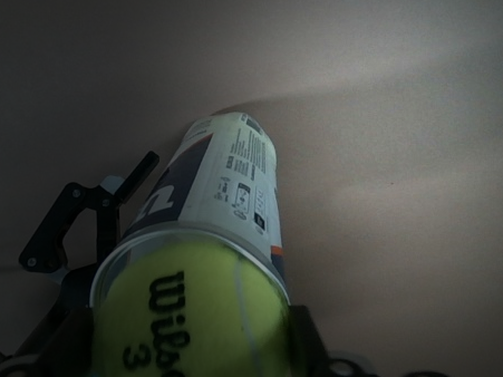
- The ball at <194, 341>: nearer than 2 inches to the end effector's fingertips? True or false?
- true
